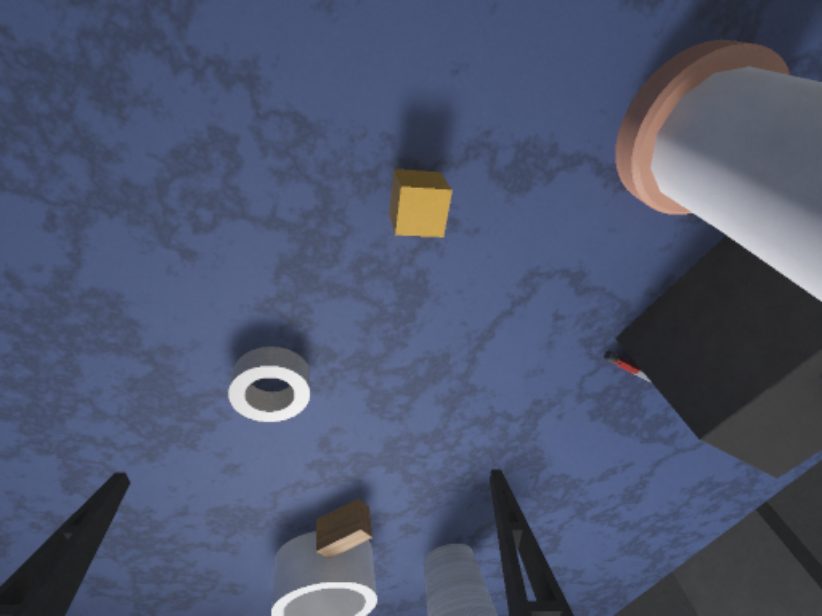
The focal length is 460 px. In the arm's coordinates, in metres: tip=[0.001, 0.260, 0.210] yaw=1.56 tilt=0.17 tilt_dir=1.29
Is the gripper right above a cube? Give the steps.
Cube: at (419, 202)
Spot straight below the gripper: (312, 225)
Error right in the image ≈ 0.057 m
Error up in the image ≈ 0.021 m
Image right, in the arm's axes = (cos(yaw), sin(yaw)) = (cos(1.56), sin(1.56)) = (0.011, 1.000)
Image up, in the arm's axes = (-sin(yaw), cos(yaw)) = (-1.000, 0.011)
Move = error right · image right + error up · image up = 0.057 · (0.011, 1.000) + 0.021 · (-1.000, 0.011) = (-0.020, 0.057) m
Goal = tip + move = (0.001, 0.260) + (-0.020, 0.057) = (-0.019, 0.317) m
Distance to move = √((-0.020)² + 0.057²) = 0.060 m
Lined up (within 0.02 m)? 0.060 ≥ 0.02, so no
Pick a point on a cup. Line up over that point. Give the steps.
Cup: at (455, 583)
Spot straight below the gripper: (312, 225)
Error right in the image ≈ 0.092 m
Error up in the image ≈ -0.379 m
Image right, in the arm's axes = (cos(yaw), sin(yaw)) = (cos(1.56), sin(1.56)) = (0.011, 1.000)
Image up, in the arm's axes = (-sin(yaw), cos(yaw)) = (-1.000, 0.011)
Move = error right · image right + error up · image up = 0.092 · (0.011, 1.000) + (-0.379) · (-1.000, 0.011) = (0.380, 0.088) m
Goal = tip + move = (0.001, 0.260) + (0.380, 0.088) = (0.381, 0.348) m
Distance to move = √(0.380² + 0.088²) = 0.390 m
Already lined up (within 0.02 m)? 0.390 ≥ 0.02, so no
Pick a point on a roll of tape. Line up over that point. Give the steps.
Roll of tape: at (270, 400)
Spot straight below the gripper: (312, 225)
Error right in the image ≈ -0.045 m
Error up in the image ≈ -0.124 m
Image right, in the arm's axes = (cos(yaw), sin(yaw)) = (cos(1.56), sin(1.56)) = (0.011, 1.000)
Image up, in the arm's axes = (-sin(yaw), cos(yaw)) = (-1.000, 0.011)
Move = error right · image right + error up · image up = -0.045 · (0.011, 1.000) + (-0.124) · (-1.000, 0.011) = (0.124, -0.046) m
Goal = tip + move = (0.001, 0.260) + (0.124, -0.046) = (0.125, 0.214) m
Distance to move = √(0.124² + (-0.046)²) = 0.132 m
Already lined up (within 0.02 m)? 0.132 ≥ 0.02, so no
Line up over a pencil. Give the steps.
Pencil: at (625, 364)
Spot straight below the gripper: (312, 225)
Error right in the image ≈ 0.225 m
Error up in the image ≈ -0.136 m
Image right, in the arm's axes = (cos(yaw), sin(yaw)) = (cos(1.56), sin(1.56)) = (0.011, 1.000)
Image up, in the arm's axes = (-sin(yaw), cos(yaw)) = (-1.000, 0.011)
Move = error right · image right + error up · image up = 0.225 · (0.011, 1.000) + (-0.136) · (-1.000, 0.011) = (0.138, 0.224) m
Goal = tip + move = (0.001, 0.260) + (0.138, 0.224) = (0.139, 0.484) m
Distance to move = √(0.138² + 0.224²) = 0.263 m
Already lined up (within 0.02 m)? 0.263 ≥ 0.02, so no
